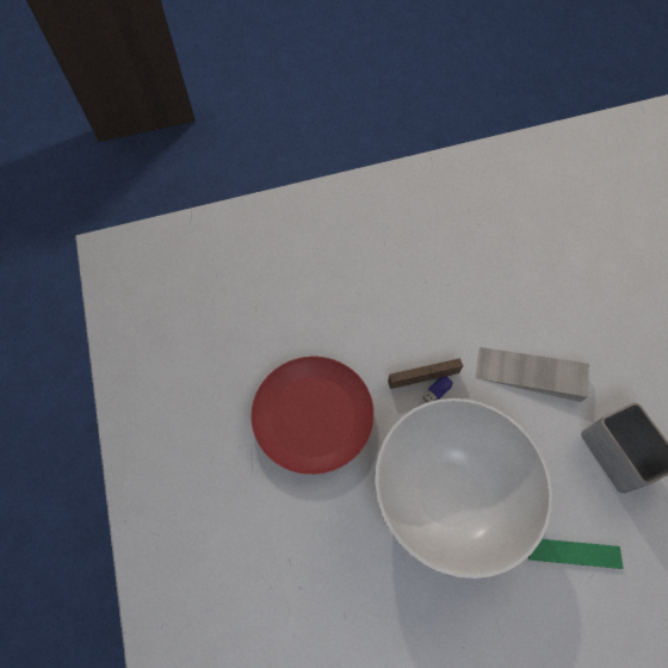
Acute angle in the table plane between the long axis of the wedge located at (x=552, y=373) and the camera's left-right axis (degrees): 14
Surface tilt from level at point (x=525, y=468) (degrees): 68
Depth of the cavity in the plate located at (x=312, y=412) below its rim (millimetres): 13
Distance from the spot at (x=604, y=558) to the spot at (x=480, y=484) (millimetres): 139
